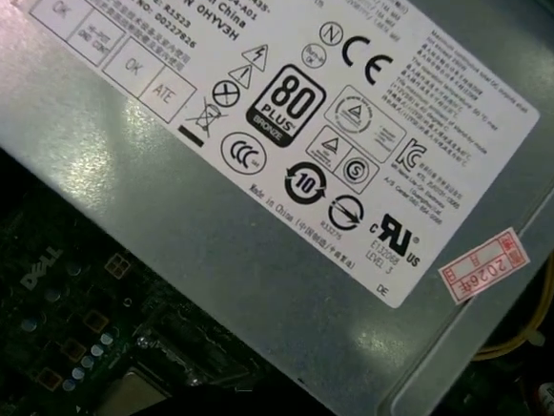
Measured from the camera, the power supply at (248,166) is 0.061 m away.
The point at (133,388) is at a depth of 0.190 m.
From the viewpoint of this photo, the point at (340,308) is 0.063 m away.
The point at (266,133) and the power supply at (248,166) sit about 0.006 m from each other.
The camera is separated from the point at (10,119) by 0.058 m.
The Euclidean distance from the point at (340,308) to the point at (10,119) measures 0.061 m.
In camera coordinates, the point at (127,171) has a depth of 0.060 m.
